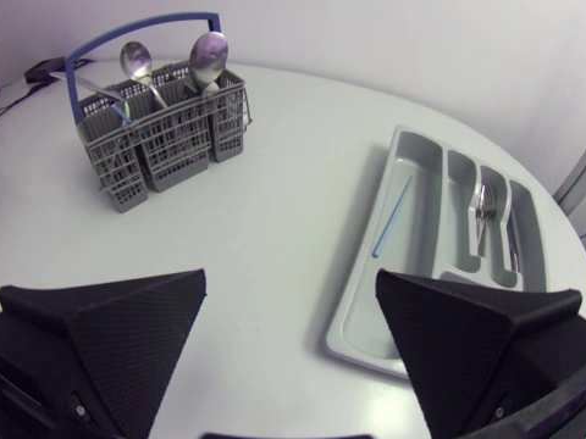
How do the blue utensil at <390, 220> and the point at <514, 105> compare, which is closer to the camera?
blue utensil at <390, 220>
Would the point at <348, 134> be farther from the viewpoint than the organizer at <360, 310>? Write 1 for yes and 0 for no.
1
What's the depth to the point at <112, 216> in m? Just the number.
0.320
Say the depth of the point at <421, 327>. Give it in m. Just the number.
0.071
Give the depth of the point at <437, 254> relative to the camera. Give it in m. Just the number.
0.272
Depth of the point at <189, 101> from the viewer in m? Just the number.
0.290
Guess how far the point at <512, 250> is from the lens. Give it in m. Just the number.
0.333
